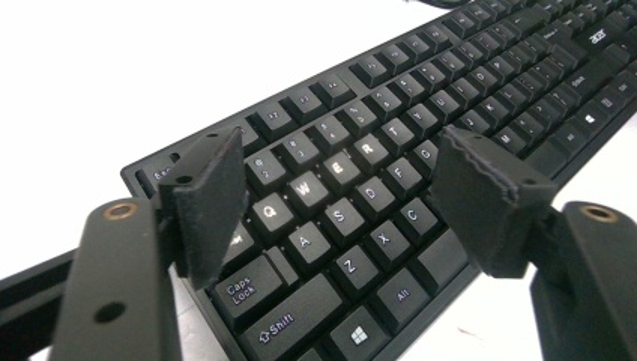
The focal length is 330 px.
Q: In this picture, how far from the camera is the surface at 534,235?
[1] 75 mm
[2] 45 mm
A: [1]
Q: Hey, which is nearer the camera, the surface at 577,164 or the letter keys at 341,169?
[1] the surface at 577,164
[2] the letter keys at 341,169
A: [2]
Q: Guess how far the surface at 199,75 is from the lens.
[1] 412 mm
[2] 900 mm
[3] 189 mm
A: [3]
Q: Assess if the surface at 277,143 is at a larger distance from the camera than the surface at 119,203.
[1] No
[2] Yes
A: [2]
